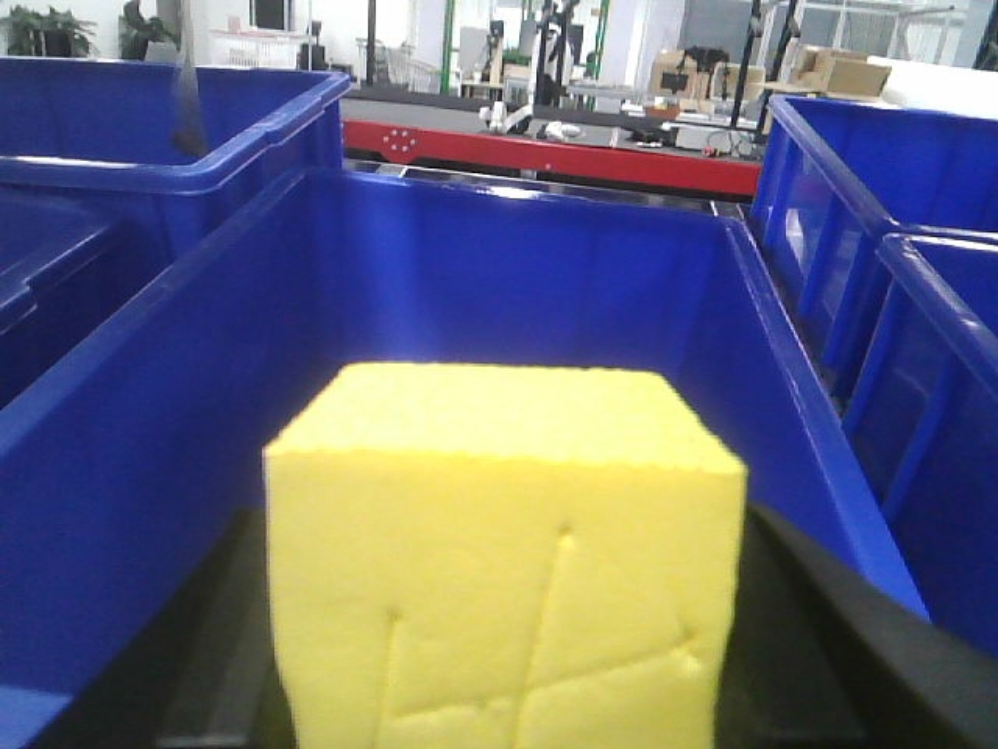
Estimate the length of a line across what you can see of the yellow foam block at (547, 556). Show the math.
Real size ≈ 4.9 cm
Endpoints: (270, 556), (736, 556)
Apparent size = 736 − 270 = 466 px
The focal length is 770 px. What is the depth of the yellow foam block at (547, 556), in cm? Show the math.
Depth = focal length × real size / apparent size = 770 × 4.9 / 466 = 8.1 cm
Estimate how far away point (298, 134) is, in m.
0.688
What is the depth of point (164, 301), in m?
0.419
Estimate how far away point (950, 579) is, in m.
0.458
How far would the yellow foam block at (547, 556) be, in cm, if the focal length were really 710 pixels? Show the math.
Depth = focal length × real size / apparent size = 710 × 4.9 / 466 = 7.5 cm
